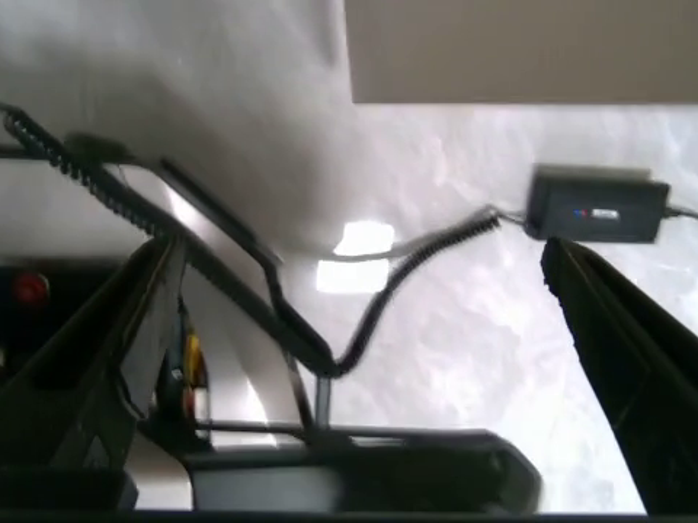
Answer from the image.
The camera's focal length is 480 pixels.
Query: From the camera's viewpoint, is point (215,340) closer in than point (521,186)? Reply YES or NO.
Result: YES
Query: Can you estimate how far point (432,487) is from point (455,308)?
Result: 52.1 cm
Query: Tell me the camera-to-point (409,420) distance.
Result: 87.2 cm
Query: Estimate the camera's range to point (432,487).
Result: 29.5 cm
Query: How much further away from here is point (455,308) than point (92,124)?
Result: 17.6 cm
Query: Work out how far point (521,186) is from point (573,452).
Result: 57.1 cm
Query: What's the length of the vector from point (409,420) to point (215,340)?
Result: 51.2 cm
